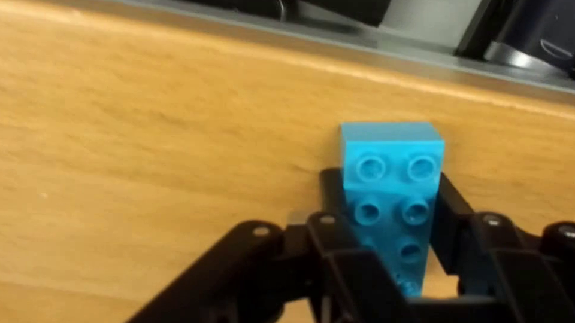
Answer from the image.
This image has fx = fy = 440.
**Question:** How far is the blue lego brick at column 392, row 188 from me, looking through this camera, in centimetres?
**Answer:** 15.0

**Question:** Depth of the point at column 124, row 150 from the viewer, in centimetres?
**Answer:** 16.6

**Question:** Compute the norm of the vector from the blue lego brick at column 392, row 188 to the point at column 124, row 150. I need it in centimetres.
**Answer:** 9.9

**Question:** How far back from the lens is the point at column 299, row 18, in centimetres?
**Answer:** 28.9

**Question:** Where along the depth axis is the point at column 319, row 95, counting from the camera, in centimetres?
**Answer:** 15.5

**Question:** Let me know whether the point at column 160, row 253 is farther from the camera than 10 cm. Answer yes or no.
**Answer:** yes

